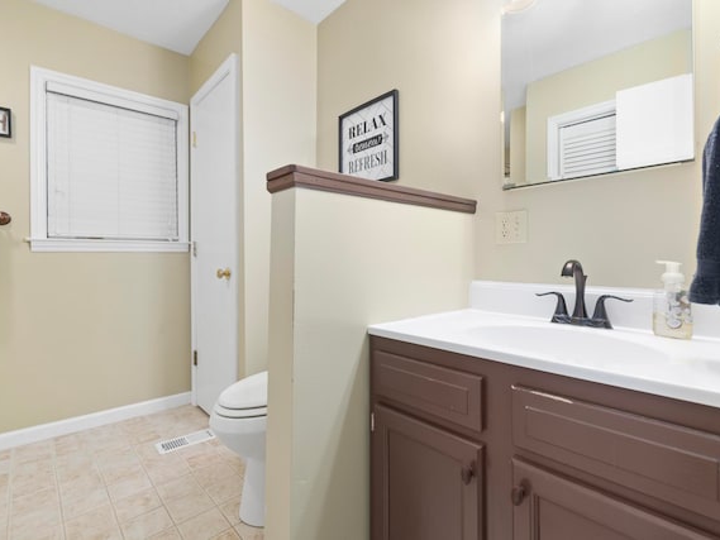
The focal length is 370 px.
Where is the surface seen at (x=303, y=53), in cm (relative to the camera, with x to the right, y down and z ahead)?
(-34, -131, 227)

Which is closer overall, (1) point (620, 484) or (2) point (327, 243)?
(1) point (620, 484)

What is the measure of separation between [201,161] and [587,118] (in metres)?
2.21

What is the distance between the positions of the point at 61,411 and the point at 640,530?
275 centimetres

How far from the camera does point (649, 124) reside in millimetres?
1089

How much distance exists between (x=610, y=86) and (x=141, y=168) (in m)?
2.57

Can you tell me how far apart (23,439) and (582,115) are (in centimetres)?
308

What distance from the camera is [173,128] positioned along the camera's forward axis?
2590 millimetres

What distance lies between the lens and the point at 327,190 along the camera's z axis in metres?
1.04

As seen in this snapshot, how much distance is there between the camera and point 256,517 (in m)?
1.45

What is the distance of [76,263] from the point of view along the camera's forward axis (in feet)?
7.40

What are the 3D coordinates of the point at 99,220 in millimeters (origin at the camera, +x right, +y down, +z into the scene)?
(-1615, -307, 2323)

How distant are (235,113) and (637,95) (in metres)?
1.80

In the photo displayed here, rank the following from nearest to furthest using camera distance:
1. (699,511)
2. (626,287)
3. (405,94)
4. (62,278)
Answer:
(699,511), (626,287), (405,94), (62,278)

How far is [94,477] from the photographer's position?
175 centimetres

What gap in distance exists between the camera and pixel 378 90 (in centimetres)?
193

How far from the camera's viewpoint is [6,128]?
202cm

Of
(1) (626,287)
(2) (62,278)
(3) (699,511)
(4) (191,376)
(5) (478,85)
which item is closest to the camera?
(3) (699,511)

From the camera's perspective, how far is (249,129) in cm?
200

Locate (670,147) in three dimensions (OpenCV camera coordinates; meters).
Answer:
(0.87, -0.35, 1.06)

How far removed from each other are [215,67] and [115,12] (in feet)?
2.01

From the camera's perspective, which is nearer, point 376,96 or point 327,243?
point 327,243
